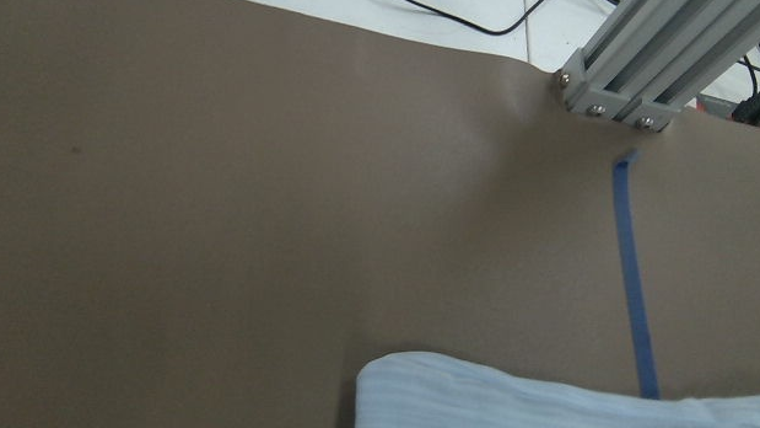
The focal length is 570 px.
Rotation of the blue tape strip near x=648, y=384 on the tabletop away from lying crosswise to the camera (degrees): 82°
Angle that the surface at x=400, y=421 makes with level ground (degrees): 17°
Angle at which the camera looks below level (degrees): 61°
